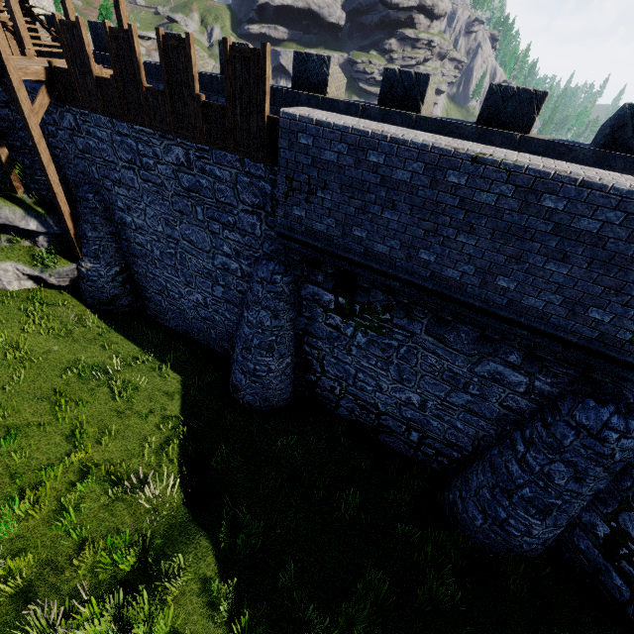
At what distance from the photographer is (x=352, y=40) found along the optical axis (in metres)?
78.4

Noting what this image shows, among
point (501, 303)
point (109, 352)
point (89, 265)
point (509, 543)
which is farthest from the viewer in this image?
point (89, 265)

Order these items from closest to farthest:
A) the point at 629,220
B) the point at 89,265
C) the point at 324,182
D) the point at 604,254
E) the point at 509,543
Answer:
the point at 629,220 → the point at 604,254 → the point at 324,182 → the point at 509,543 → the point at 89,265

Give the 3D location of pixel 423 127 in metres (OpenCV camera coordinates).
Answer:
(2.95, -5.26, 8.79)

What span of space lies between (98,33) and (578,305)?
1898cm

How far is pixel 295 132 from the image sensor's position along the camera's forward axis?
256 inches

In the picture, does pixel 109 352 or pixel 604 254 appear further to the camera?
pixel 109 352

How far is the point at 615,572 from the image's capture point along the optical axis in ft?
22.2

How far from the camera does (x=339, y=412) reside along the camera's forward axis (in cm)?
1132

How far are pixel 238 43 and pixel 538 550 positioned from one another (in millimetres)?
16682

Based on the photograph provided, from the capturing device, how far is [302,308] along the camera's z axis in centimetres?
962

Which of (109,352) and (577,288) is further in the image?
(109,352)

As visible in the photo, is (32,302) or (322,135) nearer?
(322,135)

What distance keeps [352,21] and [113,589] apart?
337 feet

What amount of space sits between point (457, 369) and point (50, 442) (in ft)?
35.5

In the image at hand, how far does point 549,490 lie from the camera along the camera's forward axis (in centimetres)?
679

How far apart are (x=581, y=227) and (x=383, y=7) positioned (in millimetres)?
92191

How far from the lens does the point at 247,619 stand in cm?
574

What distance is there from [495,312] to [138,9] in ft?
349

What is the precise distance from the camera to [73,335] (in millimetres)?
11836

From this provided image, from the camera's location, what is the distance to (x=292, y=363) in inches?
416

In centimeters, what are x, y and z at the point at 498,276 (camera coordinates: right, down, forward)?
(339, -75, 592)

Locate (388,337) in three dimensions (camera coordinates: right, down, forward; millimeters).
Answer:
(1933, 547, 8531)
